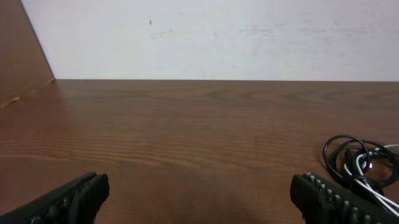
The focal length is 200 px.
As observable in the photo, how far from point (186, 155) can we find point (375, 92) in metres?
0.52

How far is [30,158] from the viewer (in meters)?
0.35

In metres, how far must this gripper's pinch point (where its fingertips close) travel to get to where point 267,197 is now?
0.21

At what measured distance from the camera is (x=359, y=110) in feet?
1.48

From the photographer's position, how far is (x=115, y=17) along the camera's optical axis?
55.8 cm

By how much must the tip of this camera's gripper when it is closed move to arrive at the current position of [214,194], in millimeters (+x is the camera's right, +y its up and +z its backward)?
(20, -81, -185)

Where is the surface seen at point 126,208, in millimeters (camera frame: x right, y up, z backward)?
(-99, -127, -266)

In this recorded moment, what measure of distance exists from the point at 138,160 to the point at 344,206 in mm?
320

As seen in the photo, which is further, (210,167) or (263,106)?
(263,106)

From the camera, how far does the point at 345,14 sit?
49.9cm

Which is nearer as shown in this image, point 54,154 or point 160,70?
point 54,154

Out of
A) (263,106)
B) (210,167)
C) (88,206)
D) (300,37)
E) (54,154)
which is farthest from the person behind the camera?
(300,37)

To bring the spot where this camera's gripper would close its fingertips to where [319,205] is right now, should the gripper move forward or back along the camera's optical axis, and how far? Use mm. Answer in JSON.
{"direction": "back", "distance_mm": 22}

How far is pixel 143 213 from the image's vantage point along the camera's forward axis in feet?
0.85

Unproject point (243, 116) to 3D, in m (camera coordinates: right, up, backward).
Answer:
(0.091, -0.010, -0.443)

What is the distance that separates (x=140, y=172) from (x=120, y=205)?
0.06 metres

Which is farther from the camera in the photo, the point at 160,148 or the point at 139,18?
the point at 139,18

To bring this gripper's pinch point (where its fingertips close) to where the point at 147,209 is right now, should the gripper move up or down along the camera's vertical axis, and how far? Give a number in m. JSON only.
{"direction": "down", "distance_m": 0.094}

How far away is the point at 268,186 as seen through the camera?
28.8cm

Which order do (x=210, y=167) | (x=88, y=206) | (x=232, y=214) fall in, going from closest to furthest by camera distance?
1. (x=88, y=206)
2. (x=232, y=214)
3. (x=210, y=167)

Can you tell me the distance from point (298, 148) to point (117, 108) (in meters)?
0.41

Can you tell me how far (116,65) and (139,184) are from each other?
0.45 m

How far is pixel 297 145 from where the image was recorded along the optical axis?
0.36 metres

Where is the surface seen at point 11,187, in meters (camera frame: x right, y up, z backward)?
(-0.285, -0.113, -0.301)

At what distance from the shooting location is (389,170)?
30.5 cm

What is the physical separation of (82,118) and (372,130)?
2.005ft

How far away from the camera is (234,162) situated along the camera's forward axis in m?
0.33
